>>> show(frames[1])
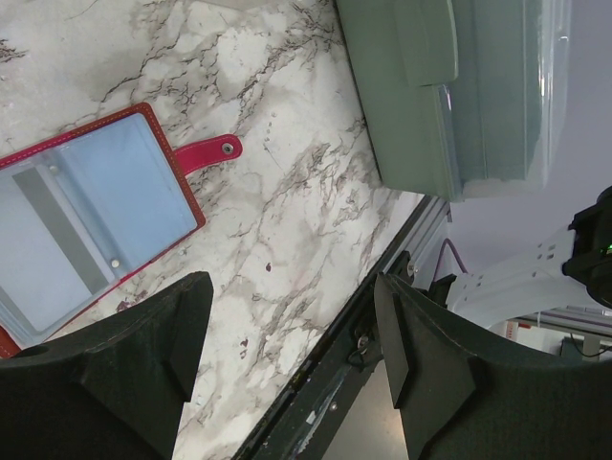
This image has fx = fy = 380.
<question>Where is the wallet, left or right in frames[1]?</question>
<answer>left</answer>
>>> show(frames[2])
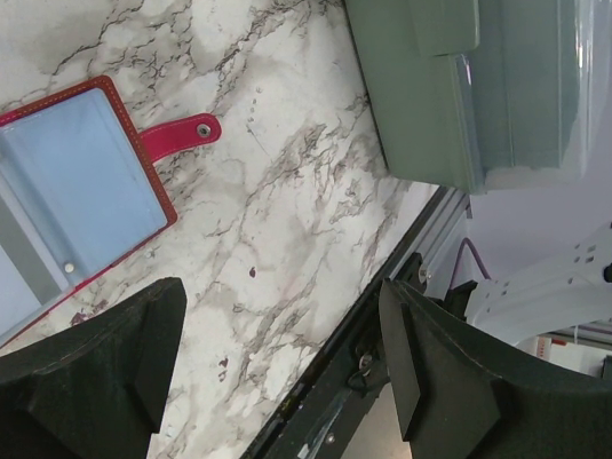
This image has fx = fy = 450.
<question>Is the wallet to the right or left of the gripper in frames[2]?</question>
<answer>left</answer>
